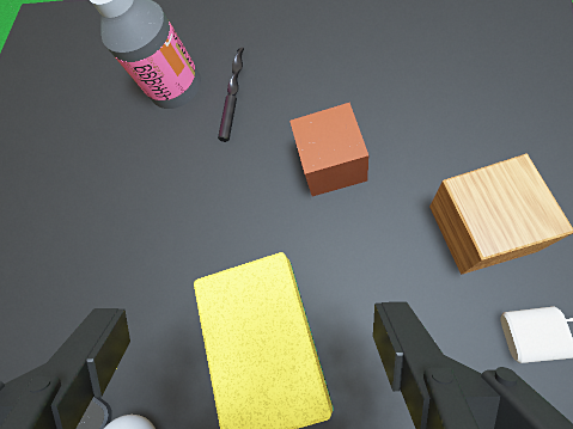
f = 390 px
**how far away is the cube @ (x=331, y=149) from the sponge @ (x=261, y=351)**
About 14.9 cm

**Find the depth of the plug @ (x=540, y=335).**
About 25.3 cm

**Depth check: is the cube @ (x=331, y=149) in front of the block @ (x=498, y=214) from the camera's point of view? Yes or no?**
No

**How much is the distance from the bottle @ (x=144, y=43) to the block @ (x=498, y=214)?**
About 28.5 cm

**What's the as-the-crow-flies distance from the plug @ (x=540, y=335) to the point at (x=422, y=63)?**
About 23.3 cm

